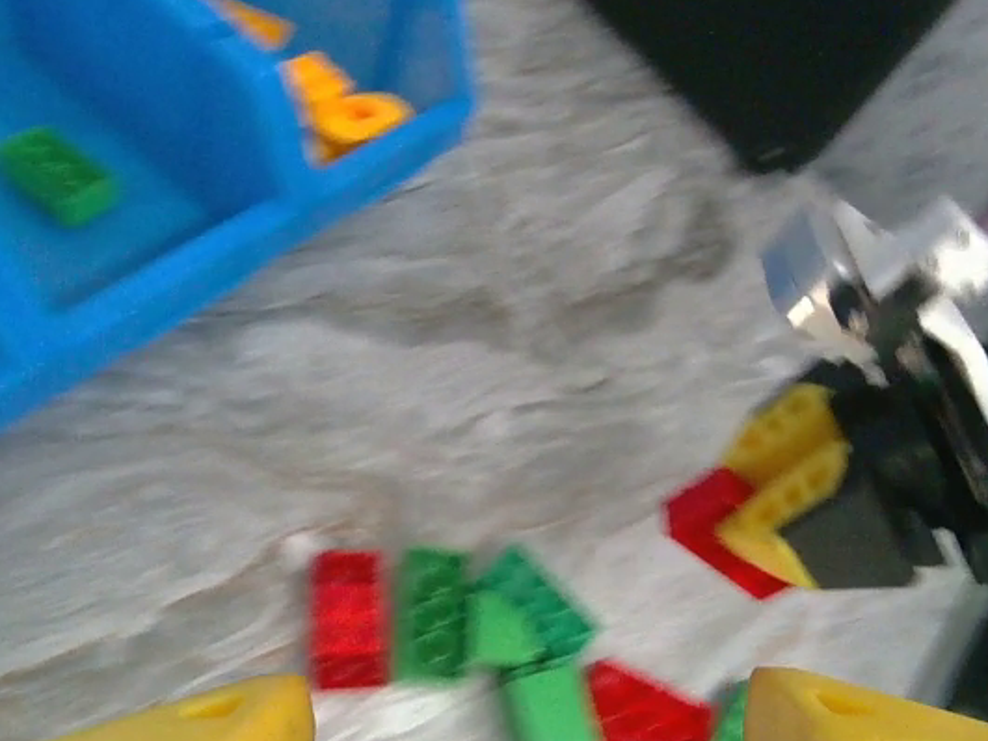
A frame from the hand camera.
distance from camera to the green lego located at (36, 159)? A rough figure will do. ~38 cm.
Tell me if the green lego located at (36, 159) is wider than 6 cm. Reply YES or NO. NO.
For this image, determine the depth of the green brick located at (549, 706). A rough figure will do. ~33 cm.
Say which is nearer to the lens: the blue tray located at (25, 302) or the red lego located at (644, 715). The blue tray.
